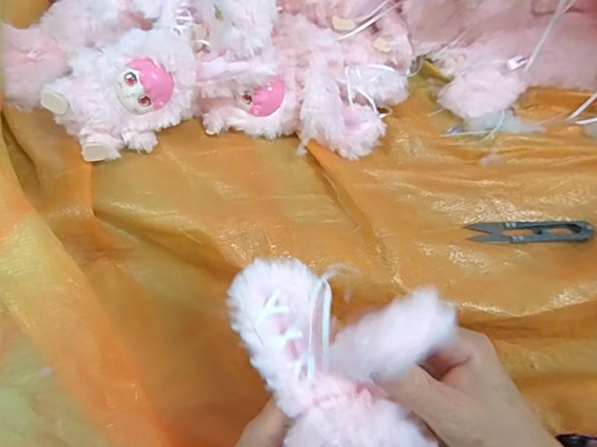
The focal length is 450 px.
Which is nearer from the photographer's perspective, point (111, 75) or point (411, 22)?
point (111, 75)

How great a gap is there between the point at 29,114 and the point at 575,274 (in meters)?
0.557

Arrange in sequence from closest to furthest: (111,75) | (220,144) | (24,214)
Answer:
(24,214), (111,75), (220,144)

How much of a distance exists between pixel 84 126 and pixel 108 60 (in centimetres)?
7.1

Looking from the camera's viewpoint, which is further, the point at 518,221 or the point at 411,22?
the point at 411,22

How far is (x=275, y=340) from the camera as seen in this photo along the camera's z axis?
0.278m

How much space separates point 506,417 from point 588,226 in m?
0.250

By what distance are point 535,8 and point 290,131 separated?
29.7 cm

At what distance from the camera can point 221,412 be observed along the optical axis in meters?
0.399

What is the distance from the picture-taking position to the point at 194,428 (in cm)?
37.9

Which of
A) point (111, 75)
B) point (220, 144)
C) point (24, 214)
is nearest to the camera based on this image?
point (24, 214)

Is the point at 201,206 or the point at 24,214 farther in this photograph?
the point at 201,206

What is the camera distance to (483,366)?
0.267 metres

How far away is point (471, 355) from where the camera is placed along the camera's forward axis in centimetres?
26.8

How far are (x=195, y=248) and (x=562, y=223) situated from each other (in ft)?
1.090

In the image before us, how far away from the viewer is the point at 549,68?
52.0 centimetres

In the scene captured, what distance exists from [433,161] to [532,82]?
0.507 ft

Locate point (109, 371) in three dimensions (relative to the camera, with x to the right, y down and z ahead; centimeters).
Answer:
(-15.0, 11.8, 33.2)

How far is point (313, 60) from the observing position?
1.529 ft

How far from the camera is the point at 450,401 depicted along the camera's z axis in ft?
0.836

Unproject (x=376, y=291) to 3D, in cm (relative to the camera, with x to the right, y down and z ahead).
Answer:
(6.2, 5.8, 39.3)

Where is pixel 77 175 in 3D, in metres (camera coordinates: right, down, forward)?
(-0.232, -0.050, 0.441)

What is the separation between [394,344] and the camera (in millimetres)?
234
